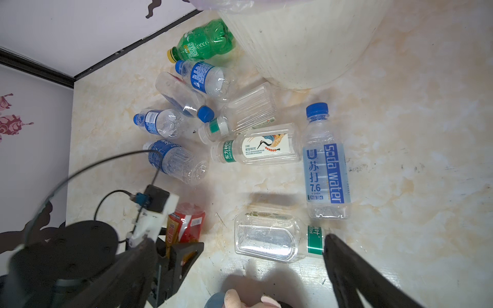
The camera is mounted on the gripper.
**If you start at the blue-labelled bottle at (324, 159) and move toward the green bottle at (206, 42) in the picture, do you go down or up?**
Up

**left or right: which way does the blue-labelled bottle at (324, 159) go to reach the green bottle at (206, 42)?**
Left

**Should the gripper translate right or left in the image frame to increase separation from the pale blue label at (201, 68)?**
Right

**If the blue-labelled bottle at (324, 159) stays put, does the green bottle at (206, 42) need a nudge closer to the camera or farther from the camera to meet it?**
Closer

**What's the vertical direction in the image for the gripper to retreat from the pale blue label?**
Down

